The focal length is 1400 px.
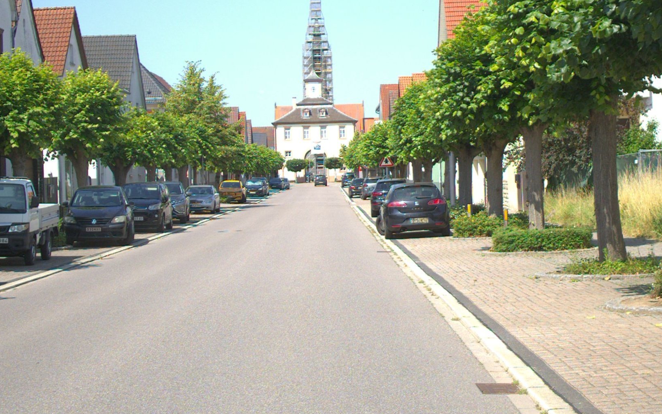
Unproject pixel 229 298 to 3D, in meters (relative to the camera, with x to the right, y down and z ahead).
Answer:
(-1.33, 1.19, 18.42)

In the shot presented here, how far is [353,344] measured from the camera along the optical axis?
13.2 metres

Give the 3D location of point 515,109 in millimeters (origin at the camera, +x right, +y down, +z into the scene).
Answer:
(3489, -1833, 26299)

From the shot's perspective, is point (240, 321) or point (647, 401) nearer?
point (647, 401)

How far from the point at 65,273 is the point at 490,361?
49.8 feet

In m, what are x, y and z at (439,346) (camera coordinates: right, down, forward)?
(1.01, 1.29, 13.06)

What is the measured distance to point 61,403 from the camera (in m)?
9.68

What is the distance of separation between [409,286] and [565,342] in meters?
7.38

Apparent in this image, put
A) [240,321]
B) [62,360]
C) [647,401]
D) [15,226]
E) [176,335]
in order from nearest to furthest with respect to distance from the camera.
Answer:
[647,401], [62,360], [176,335], [240,321], [15,226]

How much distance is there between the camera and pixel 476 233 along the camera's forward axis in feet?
110

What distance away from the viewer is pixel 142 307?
17351 millimetres

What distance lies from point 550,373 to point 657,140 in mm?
34793

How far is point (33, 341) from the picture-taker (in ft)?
45.8

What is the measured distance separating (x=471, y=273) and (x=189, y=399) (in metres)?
12.8

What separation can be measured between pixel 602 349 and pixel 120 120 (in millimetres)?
33211

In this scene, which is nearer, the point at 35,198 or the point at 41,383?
the point at 41,383

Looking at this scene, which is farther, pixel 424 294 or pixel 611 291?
pixel 424 294

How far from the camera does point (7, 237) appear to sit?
27061 millimetres

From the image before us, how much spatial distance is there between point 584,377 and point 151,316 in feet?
22.1

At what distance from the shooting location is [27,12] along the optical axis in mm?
48716

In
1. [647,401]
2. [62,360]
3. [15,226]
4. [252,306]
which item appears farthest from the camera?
[15,226]

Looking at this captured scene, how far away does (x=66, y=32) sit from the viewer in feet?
194

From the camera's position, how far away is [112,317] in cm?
1613
